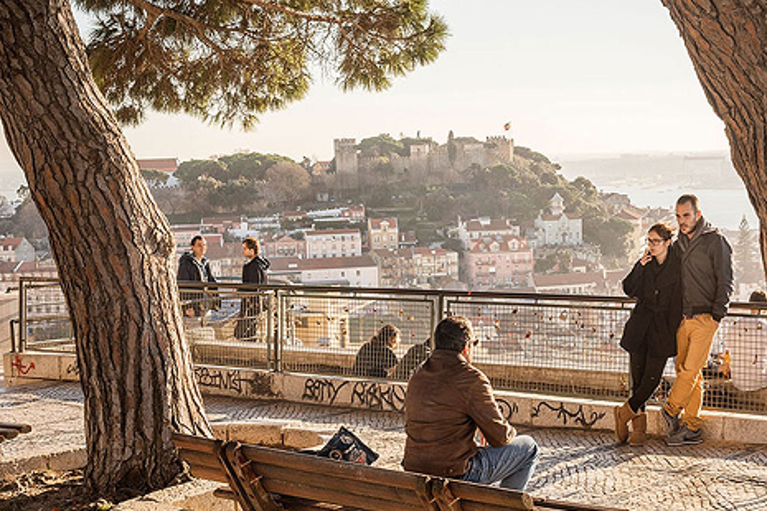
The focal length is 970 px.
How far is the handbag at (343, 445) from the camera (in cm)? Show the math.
Edges: (335, 432), (372, 465)
True size ≈ 23.3 cm
Size in the image = √((372 − 335)² + (465 − 432)²) = 50 px
Depth = focal length × true size ÷ size in the image = 970 × 23.3 ÷ 50 = 452.0 cm
